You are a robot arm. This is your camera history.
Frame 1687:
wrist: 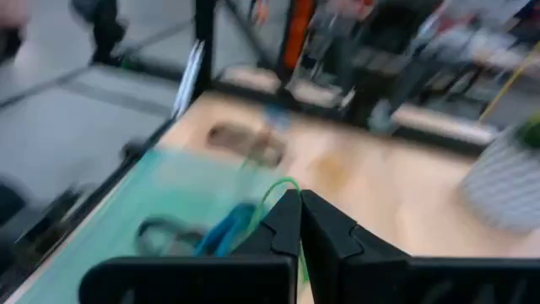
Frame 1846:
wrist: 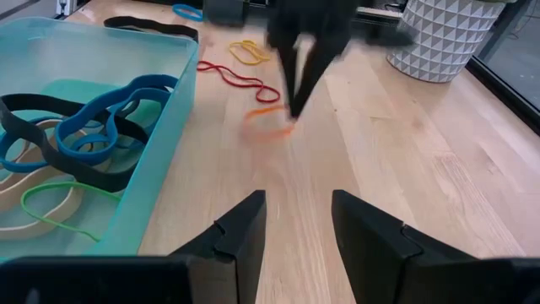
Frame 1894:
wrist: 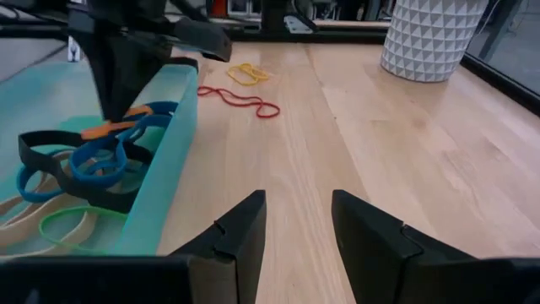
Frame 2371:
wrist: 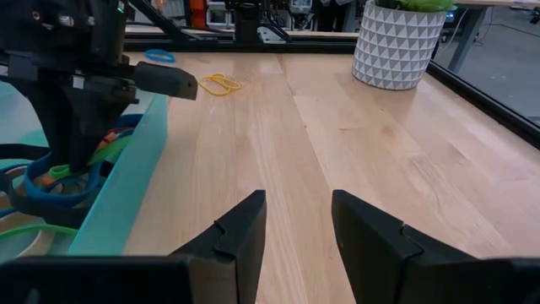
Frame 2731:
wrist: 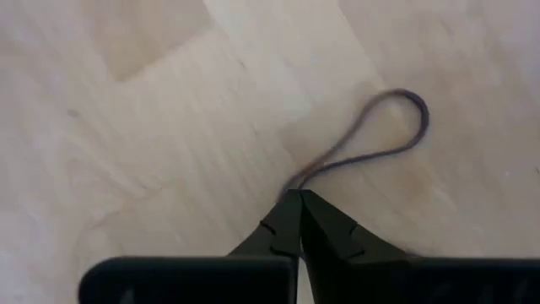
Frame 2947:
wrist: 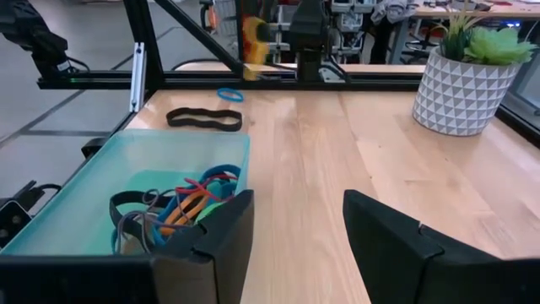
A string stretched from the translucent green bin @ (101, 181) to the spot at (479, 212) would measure 485 millimetres.
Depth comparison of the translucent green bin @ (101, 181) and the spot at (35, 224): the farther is the translucent green bin @ (101, 181).
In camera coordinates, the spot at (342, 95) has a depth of 620 millimetres.
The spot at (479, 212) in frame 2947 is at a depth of 342 millimetres.
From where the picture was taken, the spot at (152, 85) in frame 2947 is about 627 millimetres away.
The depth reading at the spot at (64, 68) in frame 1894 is 321 millimetres.
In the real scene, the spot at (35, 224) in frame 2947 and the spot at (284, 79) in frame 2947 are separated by 517 millimetres, point to point.
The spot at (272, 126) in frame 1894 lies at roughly 349 millimetres from the camera.
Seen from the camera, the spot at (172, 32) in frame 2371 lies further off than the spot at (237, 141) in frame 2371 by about 230 millimetres.
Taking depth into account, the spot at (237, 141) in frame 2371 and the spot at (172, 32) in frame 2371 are 369 millimetres apart.
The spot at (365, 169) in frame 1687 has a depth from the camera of 512 millimetres.
